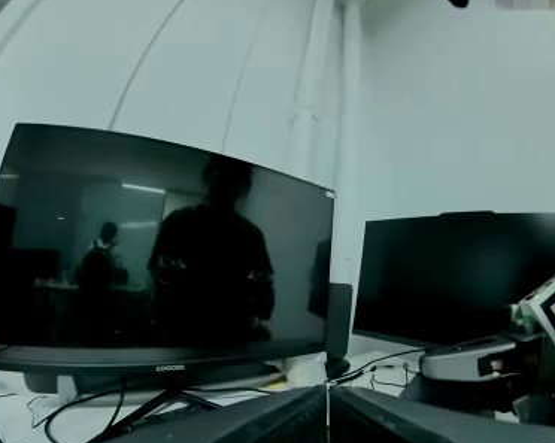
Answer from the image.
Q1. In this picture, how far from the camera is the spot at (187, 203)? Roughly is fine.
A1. 37 cm

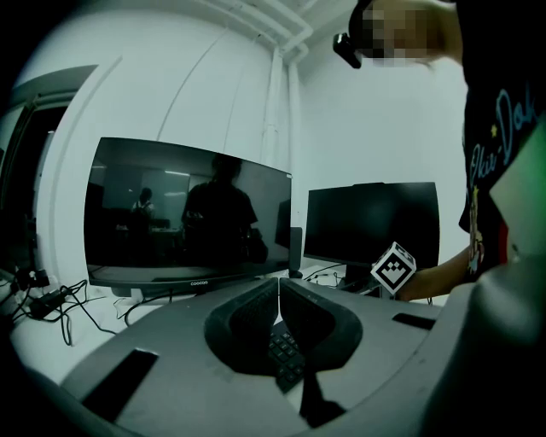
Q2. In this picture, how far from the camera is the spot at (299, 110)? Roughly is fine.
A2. 80 cm

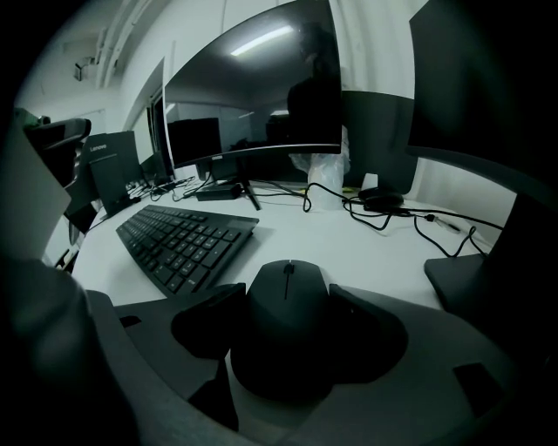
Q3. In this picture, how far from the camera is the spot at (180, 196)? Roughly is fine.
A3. 42 cm

